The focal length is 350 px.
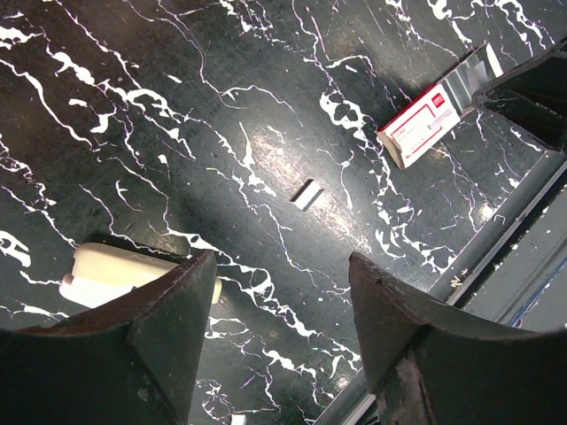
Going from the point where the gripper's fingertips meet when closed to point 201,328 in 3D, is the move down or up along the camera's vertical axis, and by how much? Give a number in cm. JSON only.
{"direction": "down", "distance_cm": 2.3}

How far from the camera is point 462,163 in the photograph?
32.2cm

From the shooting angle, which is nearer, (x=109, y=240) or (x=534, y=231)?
(x=109, y=240)

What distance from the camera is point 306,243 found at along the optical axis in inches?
11.65

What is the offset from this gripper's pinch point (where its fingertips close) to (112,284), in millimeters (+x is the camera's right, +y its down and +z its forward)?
(-116, 28, 86)

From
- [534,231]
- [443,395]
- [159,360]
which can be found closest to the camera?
[443,395]

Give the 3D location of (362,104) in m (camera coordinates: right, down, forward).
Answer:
(0.066, -0.094, 0.291)

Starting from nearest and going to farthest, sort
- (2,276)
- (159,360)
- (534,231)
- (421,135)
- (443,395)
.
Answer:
(443,395)
(159,360)
(2,276)
(421,135)
(534,231)

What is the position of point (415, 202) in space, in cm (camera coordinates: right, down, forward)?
(11.9, -1.2, 31.5)

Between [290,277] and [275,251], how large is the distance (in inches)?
1.04

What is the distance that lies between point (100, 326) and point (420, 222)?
0.30m

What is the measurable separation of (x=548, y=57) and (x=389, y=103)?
0.11 m

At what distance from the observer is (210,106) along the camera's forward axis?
263mm

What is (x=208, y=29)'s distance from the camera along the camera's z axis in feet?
0.84

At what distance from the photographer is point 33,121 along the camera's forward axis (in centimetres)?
23.7

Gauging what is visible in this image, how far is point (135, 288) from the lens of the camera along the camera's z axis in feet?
0.79

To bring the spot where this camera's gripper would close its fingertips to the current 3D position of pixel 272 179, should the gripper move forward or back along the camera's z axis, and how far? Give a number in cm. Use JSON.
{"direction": "forward", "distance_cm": 13.2}

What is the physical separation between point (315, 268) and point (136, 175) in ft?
0.54

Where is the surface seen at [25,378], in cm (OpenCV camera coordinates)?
(-3.5, 2.2, 4.7)

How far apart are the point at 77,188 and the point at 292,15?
0.21 metres

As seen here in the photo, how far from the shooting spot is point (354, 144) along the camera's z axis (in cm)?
29.4

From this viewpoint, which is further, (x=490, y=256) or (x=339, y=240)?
(x=490, y=256)

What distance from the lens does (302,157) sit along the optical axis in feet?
0.94

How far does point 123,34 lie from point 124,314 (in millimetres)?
236

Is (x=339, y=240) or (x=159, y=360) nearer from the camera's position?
(x=159, y=360)

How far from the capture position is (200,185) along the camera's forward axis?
269mm

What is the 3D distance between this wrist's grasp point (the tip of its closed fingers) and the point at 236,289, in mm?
149
